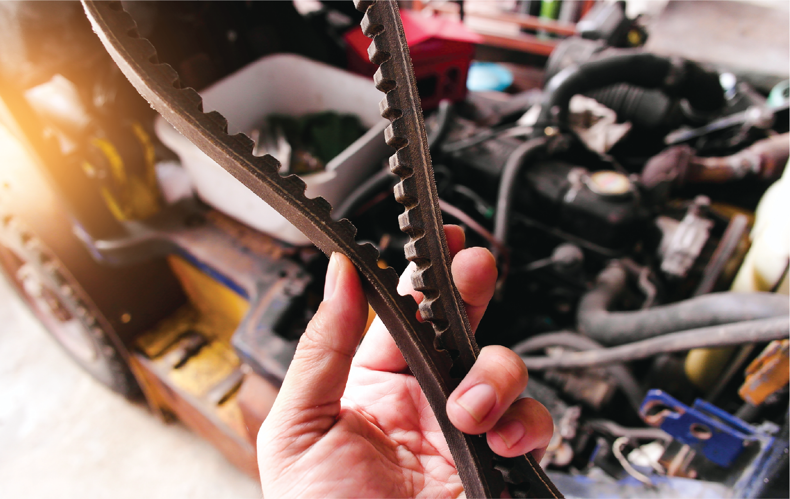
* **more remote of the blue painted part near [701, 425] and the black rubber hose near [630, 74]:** the black rubber hose
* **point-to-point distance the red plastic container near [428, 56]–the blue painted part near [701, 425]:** 23.8 inches
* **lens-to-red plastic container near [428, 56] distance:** 31.1 inches
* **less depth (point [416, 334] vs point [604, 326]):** point [416, 334]
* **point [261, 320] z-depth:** 23.1 inches
